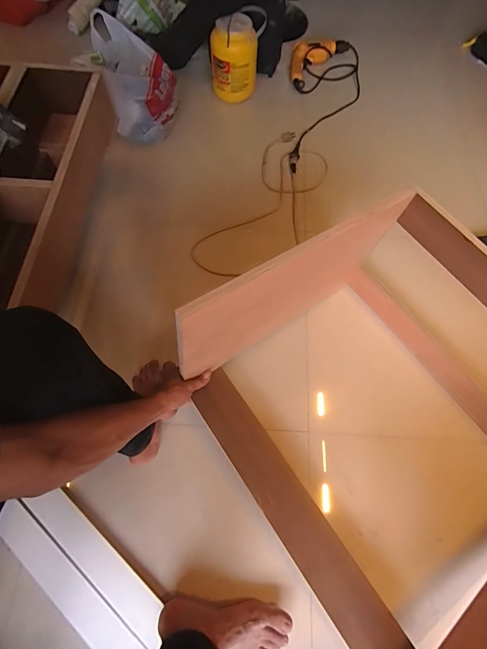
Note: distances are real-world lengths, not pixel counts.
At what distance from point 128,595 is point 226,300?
639mm

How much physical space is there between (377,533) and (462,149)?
4.125 ft

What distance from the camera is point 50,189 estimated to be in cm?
67.4

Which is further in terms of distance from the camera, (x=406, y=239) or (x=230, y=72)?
(x=230, y=72)

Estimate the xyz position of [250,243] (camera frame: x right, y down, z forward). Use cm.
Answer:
(2.3, -25.4, 103.8)

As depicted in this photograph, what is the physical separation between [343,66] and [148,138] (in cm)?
82.0

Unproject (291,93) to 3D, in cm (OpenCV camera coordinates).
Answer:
(18.4, -87.2, 125.3)

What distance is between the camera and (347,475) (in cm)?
76.5

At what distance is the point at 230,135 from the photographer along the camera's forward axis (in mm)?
1234

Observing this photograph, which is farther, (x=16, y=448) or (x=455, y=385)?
(x=455, y=385)

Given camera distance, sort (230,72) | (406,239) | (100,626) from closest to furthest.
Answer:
(100,626)
(406,239)
(230,72)

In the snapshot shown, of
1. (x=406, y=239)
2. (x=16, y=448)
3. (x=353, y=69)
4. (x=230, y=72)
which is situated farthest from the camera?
(x=353, y=69)

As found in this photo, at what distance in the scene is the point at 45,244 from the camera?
2.170 ft

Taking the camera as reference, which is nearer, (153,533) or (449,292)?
(153,533)

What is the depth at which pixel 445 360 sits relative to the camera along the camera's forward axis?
2.904 ft

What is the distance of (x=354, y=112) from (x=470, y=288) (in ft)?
2.884

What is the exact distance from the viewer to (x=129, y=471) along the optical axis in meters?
0.756

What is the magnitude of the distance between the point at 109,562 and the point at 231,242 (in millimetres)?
861

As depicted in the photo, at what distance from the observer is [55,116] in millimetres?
887

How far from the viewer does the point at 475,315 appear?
837 millimetres

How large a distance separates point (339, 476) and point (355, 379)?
238 mm

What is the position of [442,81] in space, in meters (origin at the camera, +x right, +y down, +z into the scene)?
(0.770, -0.934, 1.267)

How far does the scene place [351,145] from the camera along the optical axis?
3.791ft
